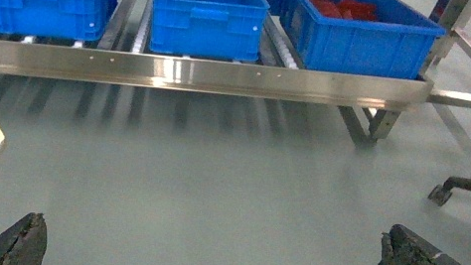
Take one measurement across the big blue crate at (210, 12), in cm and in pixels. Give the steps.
Actual size ≈ 31.0 cm
Opposite edges: (154, 7), (264, 18)
Size in the image = √((264 - 154)² + (18 - 7)²) = 111 px
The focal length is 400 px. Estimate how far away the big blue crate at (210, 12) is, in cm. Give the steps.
Depth = focal length · actual size / size in the image = 400 · 31.0 / 111 = 111.7 cm
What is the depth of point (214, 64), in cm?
112.3
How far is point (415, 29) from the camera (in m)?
1.03
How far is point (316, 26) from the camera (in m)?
1.07
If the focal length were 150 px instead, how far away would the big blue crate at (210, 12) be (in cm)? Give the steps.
Depth = focal length · actual size / size in the image = 150 · 31.0 / 111 = 41.9 cm
